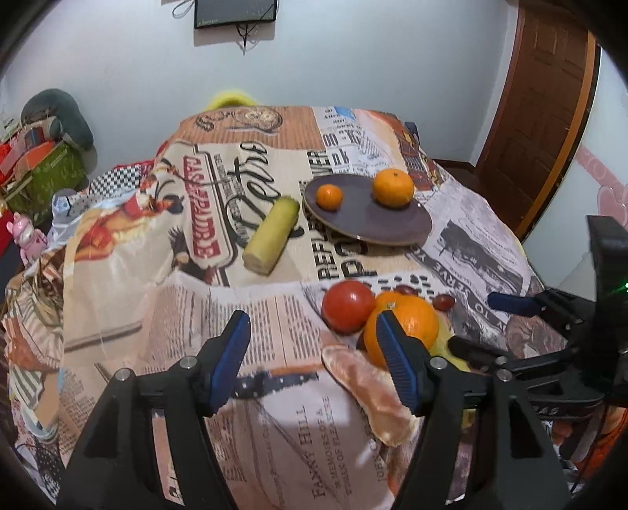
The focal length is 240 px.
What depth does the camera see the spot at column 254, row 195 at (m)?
0.35 metres
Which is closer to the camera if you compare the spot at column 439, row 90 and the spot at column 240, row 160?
the spot at column 240, row 160
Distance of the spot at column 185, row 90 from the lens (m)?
0.91 metres
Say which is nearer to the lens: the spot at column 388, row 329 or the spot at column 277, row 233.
the spot at column 388, row 329
